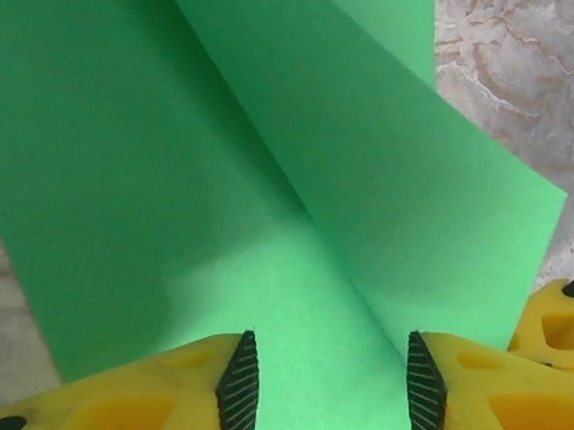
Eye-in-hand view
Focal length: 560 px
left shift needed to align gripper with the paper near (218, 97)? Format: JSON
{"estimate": true}
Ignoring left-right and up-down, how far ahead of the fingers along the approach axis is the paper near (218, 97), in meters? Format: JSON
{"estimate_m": 0.02}
